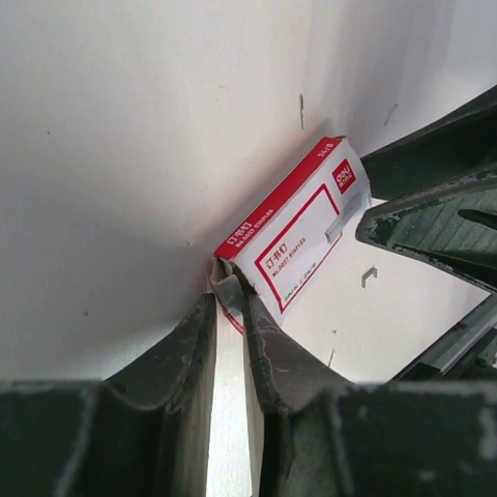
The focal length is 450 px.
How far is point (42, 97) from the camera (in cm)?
9.7
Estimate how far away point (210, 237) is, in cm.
14.6
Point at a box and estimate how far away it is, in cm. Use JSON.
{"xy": [280, 245], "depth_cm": 15.1}
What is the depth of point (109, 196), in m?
0.115
